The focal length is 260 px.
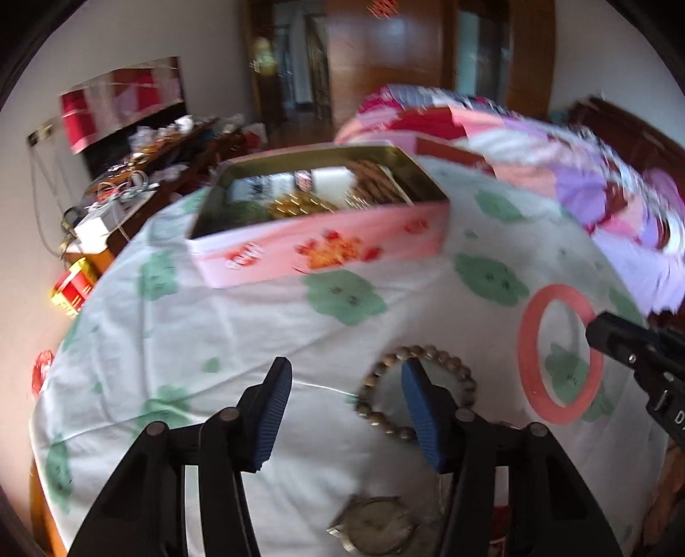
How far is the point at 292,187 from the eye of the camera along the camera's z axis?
276mm

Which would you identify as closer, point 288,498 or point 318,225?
point 288,498

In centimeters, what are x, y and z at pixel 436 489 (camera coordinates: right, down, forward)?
(4.3, 9.2, 9.5)

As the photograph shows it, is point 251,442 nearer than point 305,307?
Yes

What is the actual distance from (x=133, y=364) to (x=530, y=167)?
73.0cm

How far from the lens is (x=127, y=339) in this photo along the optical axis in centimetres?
15.0

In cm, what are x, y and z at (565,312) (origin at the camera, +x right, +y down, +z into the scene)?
(17.3, 1.4, 15.4)

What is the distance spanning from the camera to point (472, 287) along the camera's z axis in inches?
7.01

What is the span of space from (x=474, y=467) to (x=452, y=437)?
16mm

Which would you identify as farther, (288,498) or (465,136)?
(465,136)

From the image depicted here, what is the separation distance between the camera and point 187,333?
15.9cm

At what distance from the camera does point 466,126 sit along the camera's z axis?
0.587m

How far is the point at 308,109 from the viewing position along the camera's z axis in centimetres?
345.6

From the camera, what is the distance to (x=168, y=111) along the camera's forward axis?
1.051 metres

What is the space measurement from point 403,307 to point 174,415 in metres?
0.161

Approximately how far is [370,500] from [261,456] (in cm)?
6.0

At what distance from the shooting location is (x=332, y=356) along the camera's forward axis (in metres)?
0.149

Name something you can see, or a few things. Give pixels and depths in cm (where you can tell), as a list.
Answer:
- bangle [531, 343]
- brown bead bracelet [385, 424]
- wristwatch [377, 531]
- open pink tin [326, 249]: 18.1 cm
